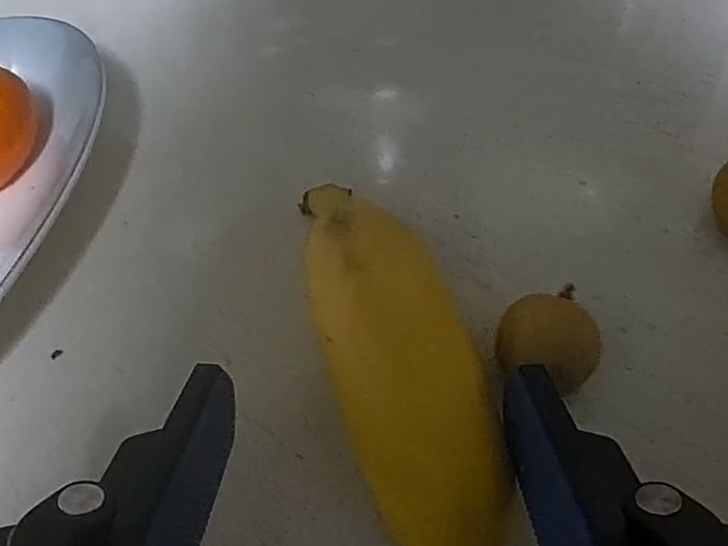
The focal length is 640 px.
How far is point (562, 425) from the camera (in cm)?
9.1
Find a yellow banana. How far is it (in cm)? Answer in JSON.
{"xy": [406, 370], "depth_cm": 11.6}
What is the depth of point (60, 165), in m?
0.178
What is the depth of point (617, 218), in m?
0.167
